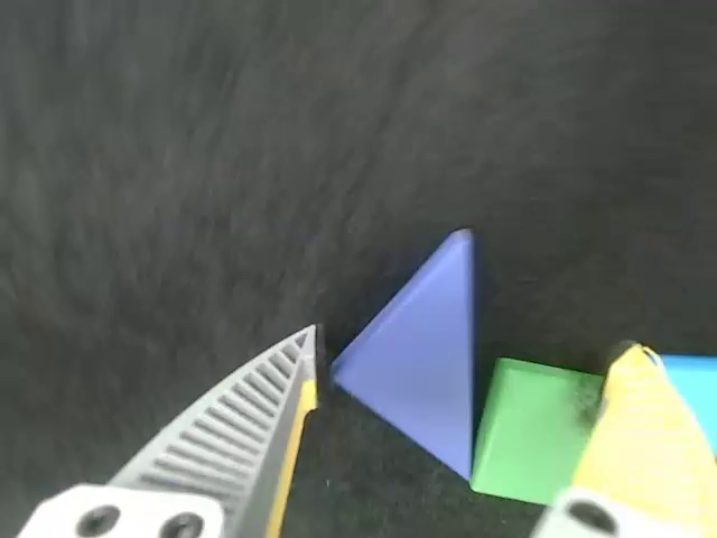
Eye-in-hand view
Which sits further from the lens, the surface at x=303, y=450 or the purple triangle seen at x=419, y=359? The surface at x=303, y=450 sits farther back.
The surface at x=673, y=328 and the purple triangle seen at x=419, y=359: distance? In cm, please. Roughly 6.4 cm in a straight line.
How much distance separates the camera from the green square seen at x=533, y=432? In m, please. I'd estimate 0.127 m.
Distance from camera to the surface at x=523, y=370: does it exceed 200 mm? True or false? False.
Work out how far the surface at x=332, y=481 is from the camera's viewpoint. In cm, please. About 14.1 cm.
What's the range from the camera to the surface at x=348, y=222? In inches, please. Estimated at 4.6 in.
